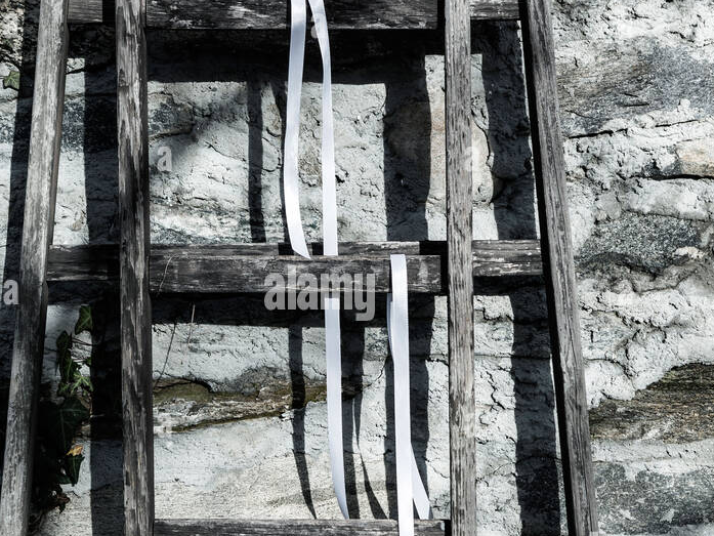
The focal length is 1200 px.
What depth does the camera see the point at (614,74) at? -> 164.7cm
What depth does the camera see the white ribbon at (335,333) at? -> 152.0cm
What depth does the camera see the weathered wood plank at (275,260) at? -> 151.0cm
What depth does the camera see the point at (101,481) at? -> 163.8cm
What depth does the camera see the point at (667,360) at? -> 165.8cm
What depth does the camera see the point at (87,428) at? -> 163.4cm
